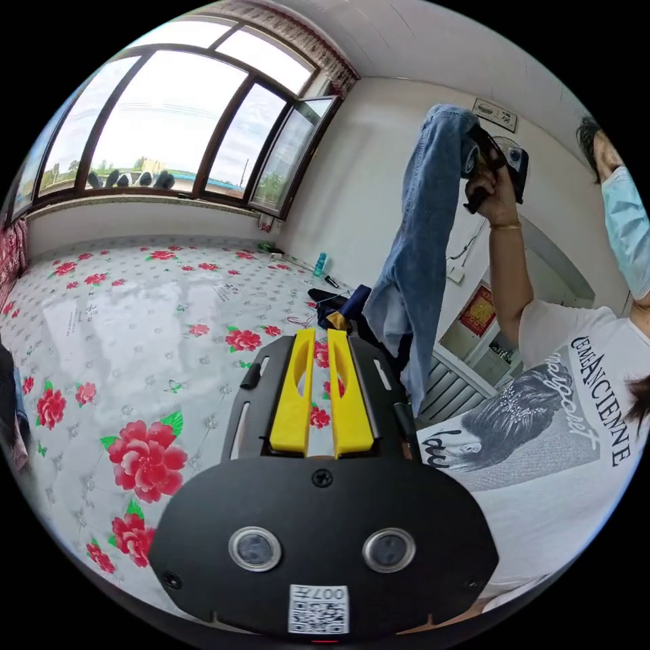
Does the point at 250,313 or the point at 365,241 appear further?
the point at 365,241

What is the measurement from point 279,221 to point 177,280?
1.435 meters

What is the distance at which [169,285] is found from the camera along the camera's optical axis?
2.550ft

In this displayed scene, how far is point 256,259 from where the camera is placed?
165.9cm

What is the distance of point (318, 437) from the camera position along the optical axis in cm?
49.5

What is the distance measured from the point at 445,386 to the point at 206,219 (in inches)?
102.46

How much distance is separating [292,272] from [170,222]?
1237 mm

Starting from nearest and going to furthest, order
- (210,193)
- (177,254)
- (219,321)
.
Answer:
(219,321)
(177,254)
(210,193)

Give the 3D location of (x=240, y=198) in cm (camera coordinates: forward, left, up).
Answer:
(173.1, 100.3, 148.5)

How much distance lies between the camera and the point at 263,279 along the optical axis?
131.2cm

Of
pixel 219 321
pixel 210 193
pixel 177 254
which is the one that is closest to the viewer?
pixel 219 321

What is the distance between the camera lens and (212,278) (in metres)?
1.020

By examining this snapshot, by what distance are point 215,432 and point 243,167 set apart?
2393 millimetres

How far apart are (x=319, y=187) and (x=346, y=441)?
7.408 ft

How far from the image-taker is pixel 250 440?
0.060 m

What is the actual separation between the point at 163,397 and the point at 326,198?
6.812 feet

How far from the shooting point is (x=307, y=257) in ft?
6.589

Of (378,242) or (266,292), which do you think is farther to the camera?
(378,242)

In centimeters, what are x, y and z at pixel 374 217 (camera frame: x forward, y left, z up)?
(153.8, -41.7, 102.7)

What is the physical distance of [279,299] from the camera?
114.0cm

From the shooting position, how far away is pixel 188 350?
540 millimetres

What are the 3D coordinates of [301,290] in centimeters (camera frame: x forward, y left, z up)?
(140.5, 20.1, 29.2)

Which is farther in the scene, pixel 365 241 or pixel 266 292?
pixel 365 241
